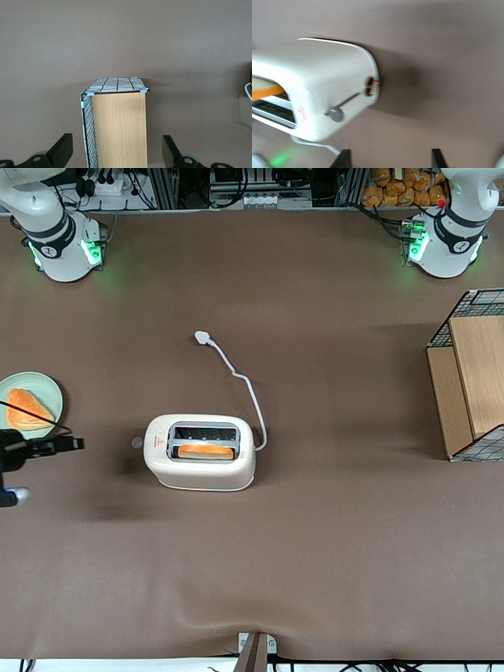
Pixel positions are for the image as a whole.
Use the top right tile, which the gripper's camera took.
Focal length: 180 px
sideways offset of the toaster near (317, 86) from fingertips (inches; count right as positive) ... -4.3
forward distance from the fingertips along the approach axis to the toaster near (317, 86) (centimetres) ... 10.0
